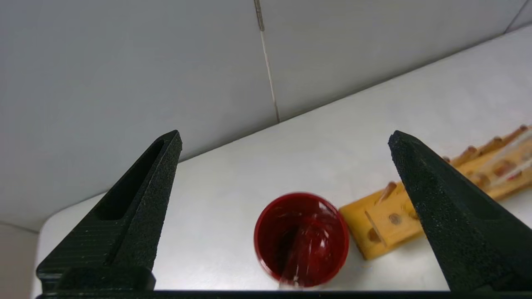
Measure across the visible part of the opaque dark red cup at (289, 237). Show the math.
True size ≈ 8.2 cm
Edge pixels: (254, 230), (348, 249)
Size in pixels = √((348 − 254)² + (249 − 230)²) = 96 px
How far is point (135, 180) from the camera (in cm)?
8.9
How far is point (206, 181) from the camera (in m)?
0.381
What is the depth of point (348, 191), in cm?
34.1
